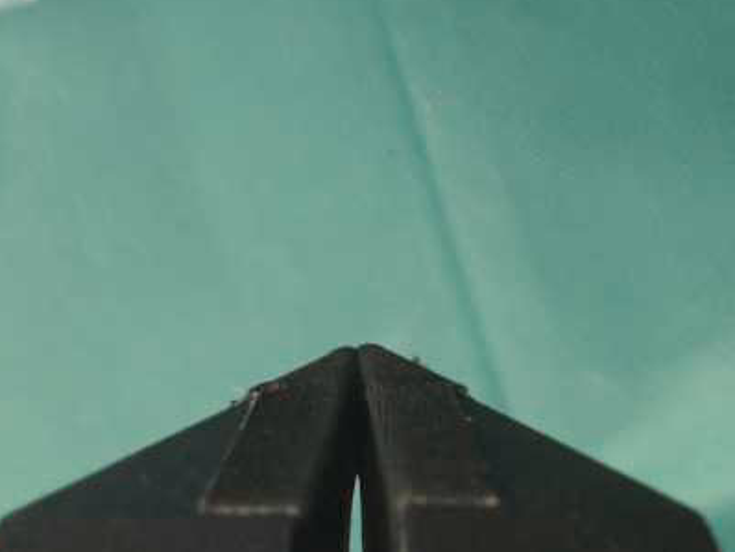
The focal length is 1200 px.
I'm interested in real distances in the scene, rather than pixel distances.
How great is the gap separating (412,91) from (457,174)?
2.3 cm

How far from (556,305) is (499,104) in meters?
0.05

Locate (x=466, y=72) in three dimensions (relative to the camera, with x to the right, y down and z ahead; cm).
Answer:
(2.5, -5.1, 30.0)

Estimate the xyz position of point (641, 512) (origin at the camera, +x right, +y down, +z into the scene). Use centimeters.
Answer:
(2.0, 1.7, 8.8)

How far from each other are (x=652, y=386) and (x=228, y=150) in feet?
0.41

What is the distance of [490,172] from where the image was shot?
0.995ft

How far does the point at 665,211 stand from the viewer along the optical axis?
0.31 m

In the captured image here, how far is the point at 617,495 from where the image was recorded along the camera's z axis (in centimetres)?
9.1

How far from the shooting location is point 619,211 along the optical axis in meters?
0.31

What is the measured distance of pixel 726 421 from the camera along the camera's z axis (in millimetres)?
317

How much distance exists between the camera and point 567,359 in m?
0.31

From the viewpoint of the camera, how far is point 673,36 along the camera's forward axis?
306 millimetres

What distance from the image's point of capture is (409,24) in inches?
11.70

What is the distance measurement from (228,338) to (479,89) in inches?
3.47

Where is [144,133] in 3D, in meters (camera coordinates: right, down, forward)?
(-0.054, -0.034, 0.291)

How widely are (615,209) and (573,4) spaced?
0.173ft

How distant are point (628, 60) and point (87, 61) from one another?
0.440 ft

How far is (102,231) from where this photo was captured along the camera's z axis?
290 mm
